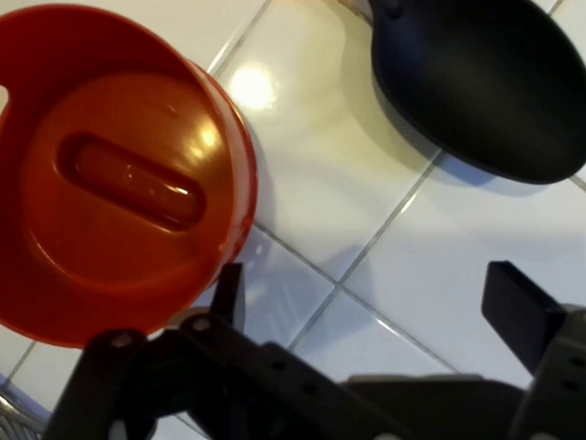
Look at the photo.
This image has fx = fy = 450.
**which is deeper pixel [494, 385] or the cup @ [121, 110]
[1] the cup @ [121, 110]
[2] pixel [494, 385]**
1

